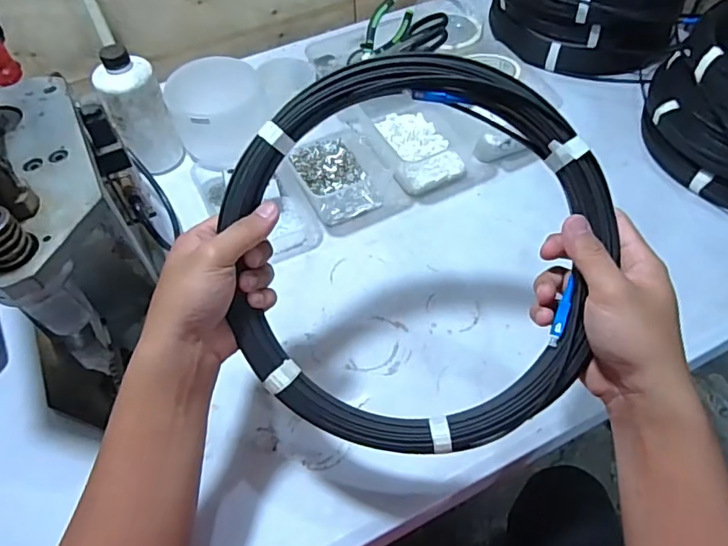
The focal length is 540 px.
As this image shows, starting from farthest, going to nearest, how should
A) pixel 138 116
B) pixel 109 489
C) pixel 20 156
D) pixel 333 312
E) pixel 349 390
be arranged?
1. pixel 138 116
2. pixel 333 312
3. pixel 349 390
4. pixel 20 156
5. pixel 109 489

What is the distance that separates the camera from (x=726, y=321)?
0.555m

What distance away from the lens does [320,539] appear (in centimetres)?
45.0

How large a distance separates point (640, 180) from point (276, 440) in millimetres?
545

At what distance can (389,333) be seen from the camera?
0.571 meters

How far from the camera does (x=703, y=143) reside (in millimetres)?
632

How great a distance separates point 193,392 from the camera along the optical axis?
0.371m

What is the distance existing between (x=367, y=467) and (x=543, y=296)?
225mm

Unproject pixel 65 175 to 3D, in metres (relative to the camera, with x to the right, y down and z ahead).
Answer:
(-0.234, -0.077, 0.421)

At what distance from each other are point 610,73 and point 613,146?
152 mm

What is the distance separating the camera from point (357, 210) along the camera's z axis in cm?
67.7

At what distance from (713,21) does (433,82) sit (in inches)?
18.67

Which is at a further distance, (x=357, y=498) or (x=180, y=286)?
(x=357, y=498)

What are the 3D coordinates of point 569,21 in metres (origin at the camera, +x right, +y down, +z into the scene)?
(0.291, -0.356, 0.757)

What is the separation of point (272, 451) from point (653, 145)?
598 mm

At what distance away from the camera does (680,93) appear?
0.640 metres

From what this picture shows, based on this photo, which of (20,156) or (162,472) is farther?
(20,156)

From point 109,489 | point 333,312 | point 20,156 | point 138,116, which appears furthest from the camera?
point 138,116

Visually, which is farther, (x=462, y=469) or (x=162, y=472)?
(x=462, y=469)

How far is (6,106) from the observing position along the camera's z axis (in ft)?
1.547

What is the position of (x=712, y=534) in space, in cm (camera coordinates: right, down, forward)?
(21.1, 15.8, 32.5)

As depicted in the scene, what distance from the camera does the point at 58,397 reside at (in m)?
0.529

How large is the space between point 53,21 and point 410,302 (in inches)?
27.98
